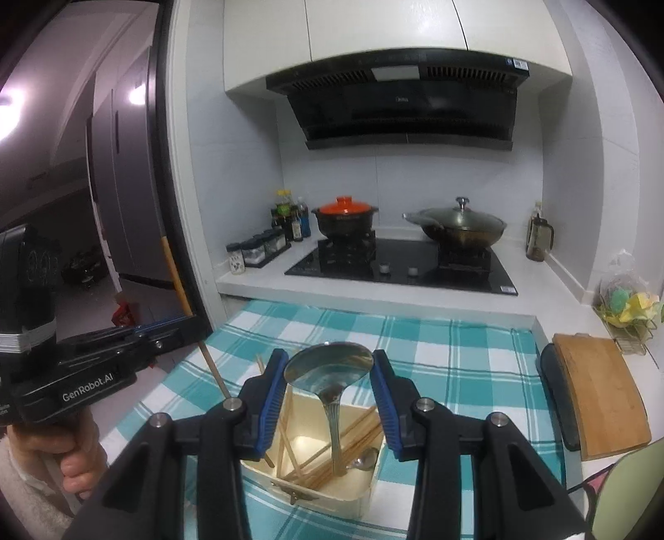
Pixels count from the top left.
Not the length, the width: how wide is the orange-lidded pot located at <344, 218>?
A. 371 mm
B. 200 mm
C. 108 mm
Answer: B
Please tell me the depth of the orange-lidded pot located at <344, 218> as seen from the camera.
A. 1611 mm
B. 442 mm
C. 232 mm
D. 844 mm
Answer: D
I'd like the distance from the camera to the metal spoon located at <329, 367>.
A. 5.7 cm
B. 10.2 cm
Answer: B
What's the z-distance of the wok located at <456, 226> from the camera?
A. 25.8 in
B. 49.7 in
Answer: A
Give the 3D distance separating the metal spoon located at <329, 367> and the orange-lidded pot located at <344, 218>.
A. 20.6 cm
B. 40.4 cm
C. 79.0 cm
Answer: C
